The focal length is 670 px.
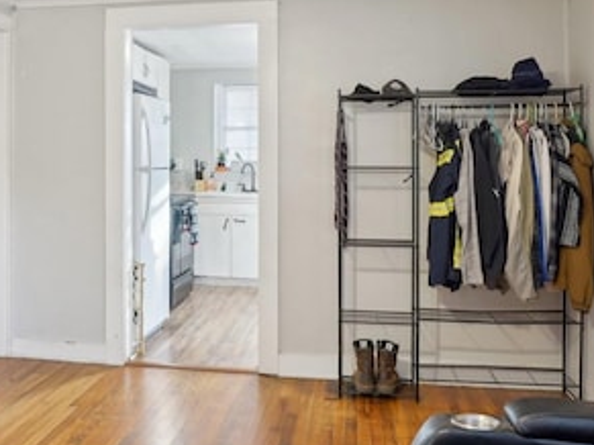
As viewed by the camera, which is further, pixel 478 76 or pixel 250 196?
pixel 250 196

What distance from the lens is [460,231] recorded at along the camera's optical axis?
11.9 feet

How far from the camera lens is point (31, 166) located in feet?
13.1

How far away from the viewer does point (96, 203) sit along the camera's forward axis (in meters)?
4.00

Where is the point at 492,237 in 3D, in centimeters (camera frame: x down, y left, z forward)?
(6, -96, 356)

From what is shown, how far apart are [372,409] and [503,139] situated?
5.01 feet

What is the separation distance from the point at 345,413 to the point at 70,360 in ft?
5.71

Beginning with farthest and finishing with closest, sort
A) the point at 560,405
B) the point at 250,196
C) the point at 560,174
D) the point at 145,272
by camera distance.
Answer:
the point at 250,196 → the point at 145,272 → the point at 560,174 → the point at 560,405

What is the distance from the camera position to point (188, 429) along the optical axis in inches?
125

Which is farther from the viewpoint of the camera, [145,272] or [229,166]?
[229,166]

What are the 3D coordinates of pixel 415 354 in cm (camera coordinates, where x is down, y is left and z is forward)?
(68, -60, 374)

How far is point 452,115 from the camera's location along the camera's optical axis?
389 centimetres

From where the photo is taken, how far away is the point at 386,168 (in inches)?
154

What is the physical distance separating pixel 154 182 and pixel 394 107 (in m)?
1.79

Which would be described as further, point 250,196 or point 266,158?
point 250,196

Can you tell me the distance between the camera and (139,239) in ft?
14.3

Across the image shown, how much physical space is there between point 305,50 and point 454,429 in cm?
251

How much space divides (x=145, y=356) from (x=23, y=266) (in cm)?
97

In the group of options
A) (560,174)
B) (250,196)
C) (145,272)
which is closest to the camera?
(560,174)

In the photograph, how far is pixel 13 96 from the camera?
12.9 ft

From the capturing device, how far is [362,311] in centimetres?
400

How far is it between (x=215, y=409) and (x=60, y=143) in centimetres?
184

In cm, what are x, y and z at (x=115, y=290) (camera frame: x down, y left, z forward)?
(42, 111, 401)
